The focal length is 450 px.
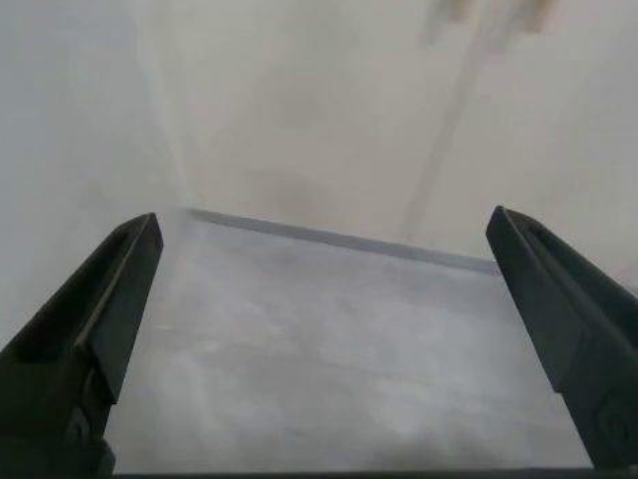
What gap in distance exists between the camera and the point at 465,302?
0.915 m

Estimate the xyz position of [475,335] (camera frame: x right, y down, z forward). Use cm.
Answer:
(31.0, 18.9, 88.1)

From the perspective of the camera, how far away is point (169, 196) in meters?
0.731

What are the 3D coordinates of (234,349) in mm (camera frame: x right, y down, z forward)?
(-161, 209, 831)

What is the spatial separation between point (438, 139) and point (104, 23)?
0.449 metres

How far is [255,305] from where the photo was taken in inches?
34.58

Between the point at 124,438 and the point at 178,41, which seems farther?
the point at 124,438

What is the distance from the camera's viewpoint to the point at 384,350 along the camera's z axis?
854 millimetres

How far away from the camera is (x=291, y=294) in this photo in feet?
2.937

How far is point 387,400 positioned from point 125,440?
0.466 m

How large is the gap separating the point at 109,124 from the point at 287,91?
23.6 cm

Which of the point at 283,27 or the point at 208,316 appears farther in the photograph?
the point at 208,316

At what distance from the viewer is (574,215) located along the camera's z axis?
719mm

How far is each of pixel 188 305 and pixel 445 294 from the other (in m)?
0.526

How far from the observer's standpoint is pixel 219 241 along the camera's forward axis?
37.11 inches

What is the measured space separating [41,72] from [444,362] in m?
0.783

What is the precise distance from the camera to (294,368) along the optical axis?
82.3 cm

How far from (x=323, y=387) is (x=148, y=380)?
1.051 ft

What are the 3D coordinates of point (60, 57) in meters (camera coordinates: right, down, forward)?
(-0.253, -0.178, 0.412)

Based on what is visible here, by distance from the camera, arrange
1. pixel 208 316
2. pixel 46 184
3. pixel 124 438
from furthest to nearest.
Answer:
pixel 208 316 → pixel 124 438 → pixel 46 184

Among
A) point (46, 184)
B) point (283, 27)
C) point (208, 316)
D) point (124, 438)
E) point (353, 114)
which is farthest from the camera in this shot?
point (208, 316)

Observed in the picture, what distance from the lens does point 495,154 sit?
0.641 metres

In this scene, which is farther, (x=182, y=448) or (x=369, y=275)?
(x=369, y=275)
